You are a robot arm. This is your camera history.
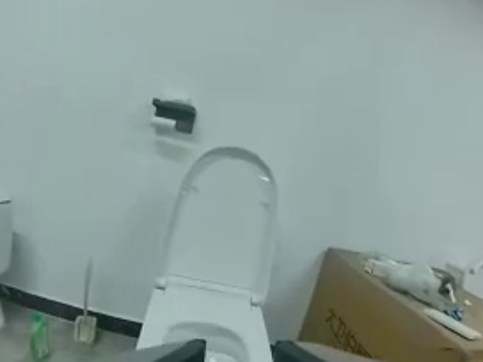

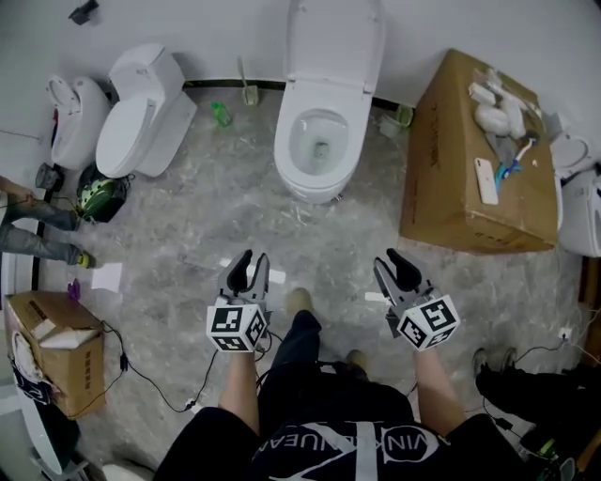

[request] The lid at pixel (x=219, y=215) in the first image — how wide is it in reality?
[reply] Maybe 36.6 cm.
